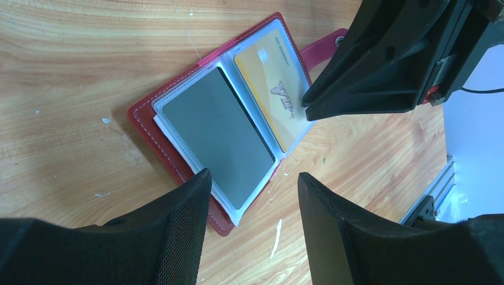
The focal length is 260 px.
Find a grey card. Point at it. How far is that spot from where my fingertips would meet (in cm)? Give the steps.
Where the fingertips would meet: at (255, 177), depth ≈ 14.9 cm
Grey card: at (207, 117), depth ≈ 16.5 cm
Forward = object depth − fingertip depth = 16.5 − 14.9 = 1.6 cm
Right of the fingertips ≈ -3.1 cm
Down from the fingertips ≈ -3.6 cm
Straight-line distance = √(forward² + right² + down²) = √(1.6² + (-3.1)² + (-3.6)²) = 5.0 cm
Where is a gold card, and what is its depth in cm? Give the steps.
Pixel: (275, 81)
Edge pixels: (255, 42), (304, 132)
Size in the image = √((304 − 255)² + (132 − 42)²) = 102 px
True size ≈ 8.6 cm
Distance = focal length × true size / size in the image = 260 × 8.6 / 102 = 21.9 cm
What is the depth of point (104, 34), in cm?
13.7
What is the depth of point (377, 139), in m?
0.352
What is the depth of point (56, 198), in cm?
12.3
